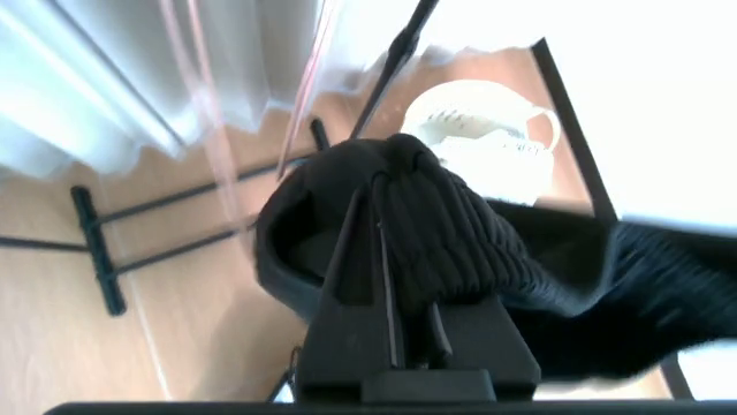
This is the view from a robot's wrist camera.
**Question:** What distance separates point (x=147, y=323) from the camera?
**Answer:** 111.9 cm.

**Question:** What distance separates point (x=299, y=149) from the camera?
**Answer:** 130.1 cm.

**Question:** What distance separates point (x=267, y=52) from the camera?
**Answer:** 97.8 cm.

